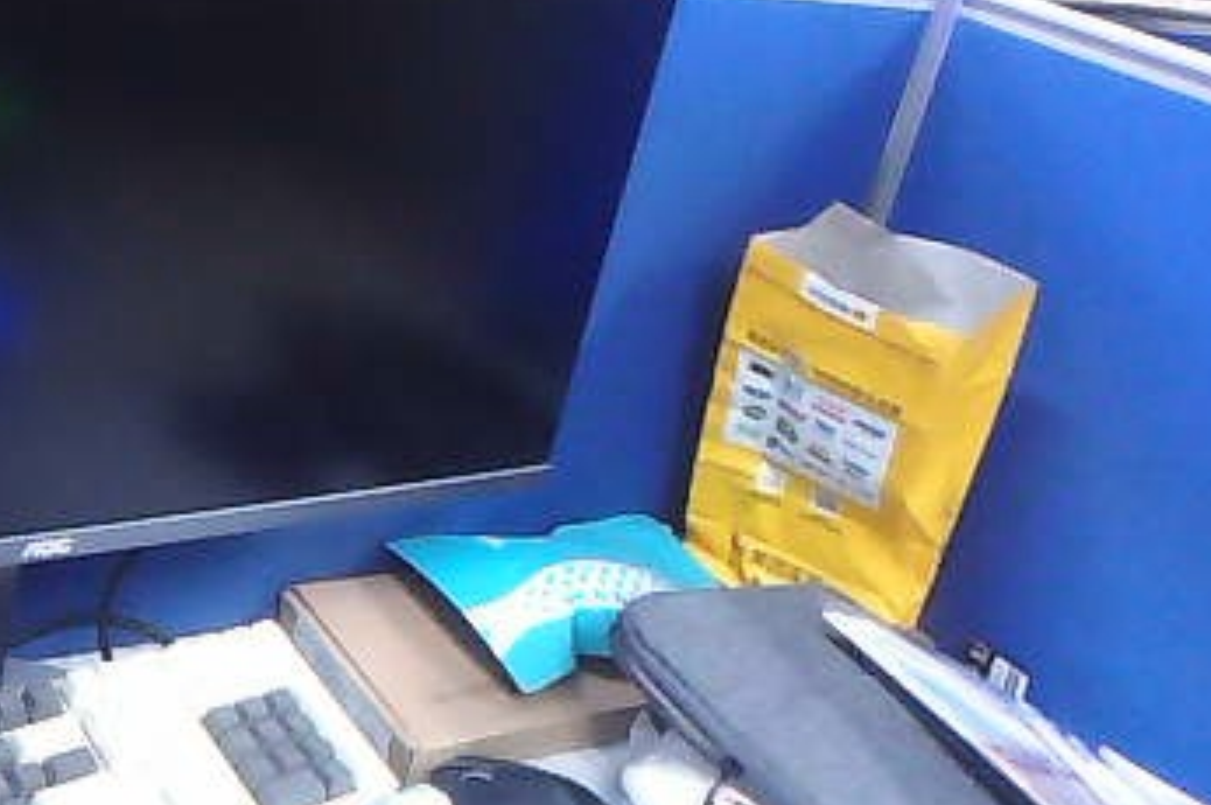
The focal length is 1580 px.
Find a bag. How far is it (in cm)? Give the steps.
Pixel: (873, 341)
Edges: (719, 370), (978, 457)
Apparent span = sqrt((978 - 719)**2 + (457 - 370)**2) = 273 px
Actual span ~ 17.3 cm
Distance from the camera = focal length * actual span / apparent span = 1580 * 17.3 / 273 = 100.1 cm
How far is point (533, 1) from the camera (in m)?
0.758
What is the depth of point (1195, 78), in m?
0.933
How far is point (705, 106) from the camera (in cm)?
101.4
